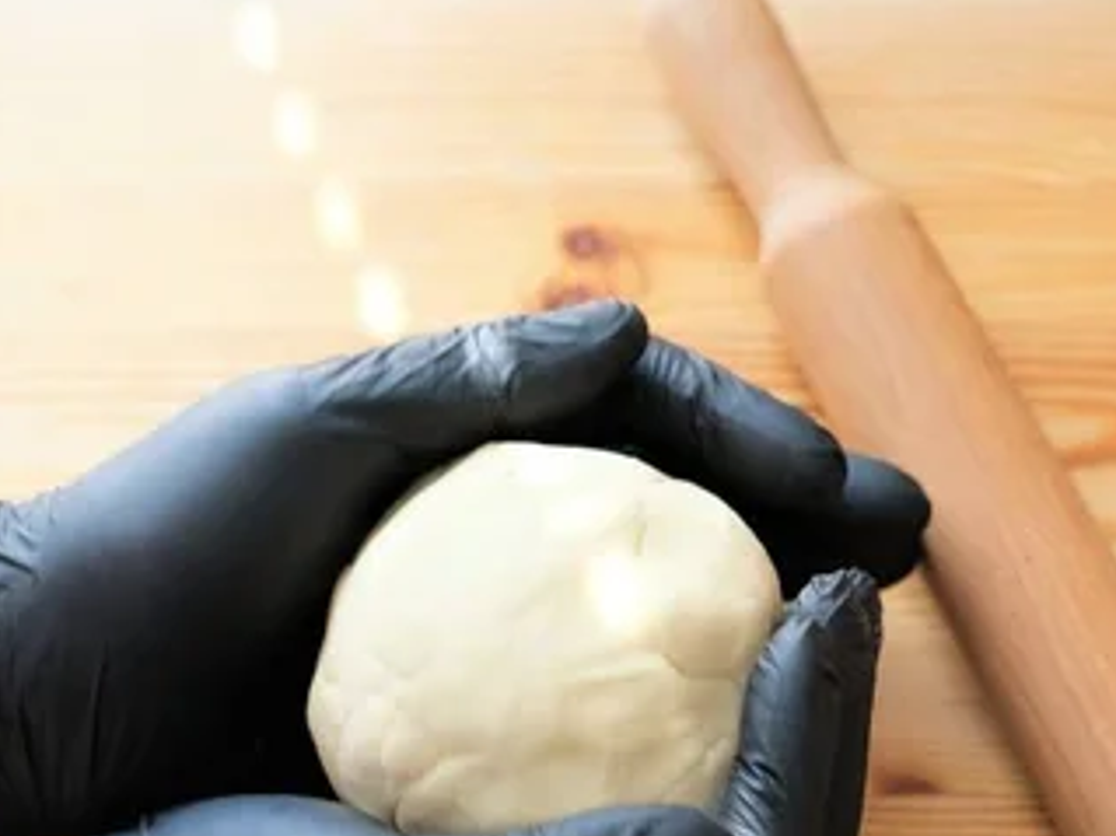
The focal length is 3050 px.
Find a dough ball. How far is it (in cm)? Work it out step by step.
Location: (540, 645)
Edge pixels: (313, 725), (771, 564)
Apparent size = √((771 − 313)² + (725 − 564)²) = 485 px
True size ≈ 9.7 cm
Depth = focal length × true size ÷ apparent size = 3050 × 9.7 ÷ 485 = 61.0 cm
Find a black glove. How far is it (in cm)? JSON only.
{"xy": [264, 540], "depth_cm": 63.4}
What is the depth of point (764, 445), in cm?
65.5
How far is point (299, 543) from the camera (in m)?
0.64
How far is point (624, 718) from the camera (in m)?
0.60
